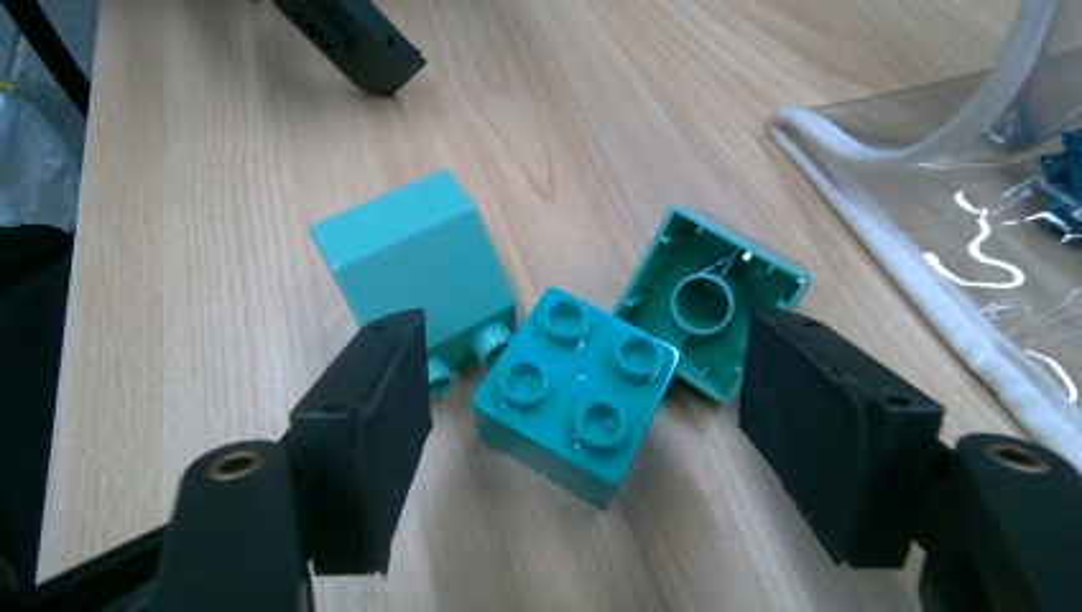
If you average the pixel positions of the lighter turquoise block at (407, 251) and the teal block at (570, 393), is the result to the left or right of the teal block at (570, 393)? Left
If a person described the lighter turquoise block at (407, 251) as being to the left of the teal block at (570, 393) here, did they get it right? Yes
If fog creeps into the image from the bottom edge, which of the lighter turquoise block at (407, 251) or the teal block at (570, 393) is swallowed first? The teal block
